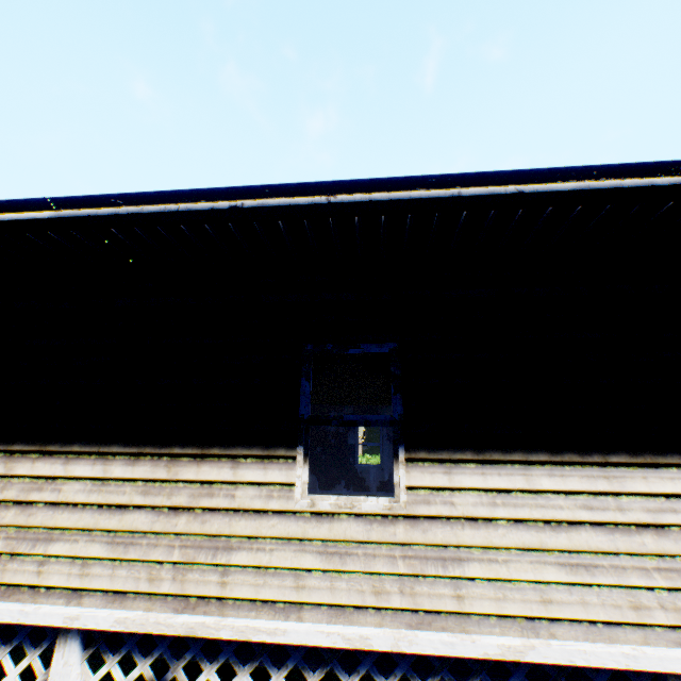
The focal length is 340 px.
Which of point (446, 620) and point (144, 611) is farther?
point (144, 611)

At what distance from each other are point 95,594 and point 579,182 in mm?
5392

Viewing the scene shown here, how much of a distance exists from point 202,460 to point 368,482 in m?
10.1

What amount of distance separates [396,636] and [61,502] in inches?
134

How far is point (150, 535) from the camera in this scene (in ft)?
10.6

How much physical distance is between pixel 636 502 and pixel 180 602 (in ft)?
13.4

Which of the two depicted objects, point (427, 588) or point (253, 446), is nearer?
point (427, 588)

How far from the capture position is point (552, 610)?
2764mm

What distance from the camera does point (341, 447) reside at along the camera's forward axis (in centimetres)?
1290

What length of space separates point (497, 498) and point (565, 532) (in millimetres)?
588

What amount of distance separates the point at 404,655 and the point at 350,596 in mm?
632

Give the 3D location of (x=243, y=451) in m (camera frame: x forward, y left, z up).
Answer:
(3.39, 0.97, -1.11)

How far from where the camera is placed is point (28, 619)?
9.89ft

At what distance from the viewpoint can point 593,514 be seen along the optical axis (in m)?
2.94

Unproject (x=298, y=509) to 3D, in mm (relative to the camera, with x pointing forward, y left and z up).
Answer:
(3182, 393, -1576)

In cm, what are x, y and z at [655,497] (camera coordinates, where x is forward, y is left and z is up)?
(293, -272, -135)

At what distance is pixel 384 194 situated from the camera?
270 cm

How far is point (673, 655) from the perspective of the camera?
2.52 metres

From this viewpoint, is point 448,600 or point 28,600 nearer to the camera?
point 448,600

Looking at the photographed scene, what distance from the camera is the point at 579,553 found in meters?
2.86

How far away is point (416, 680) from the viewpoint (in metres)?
2.79
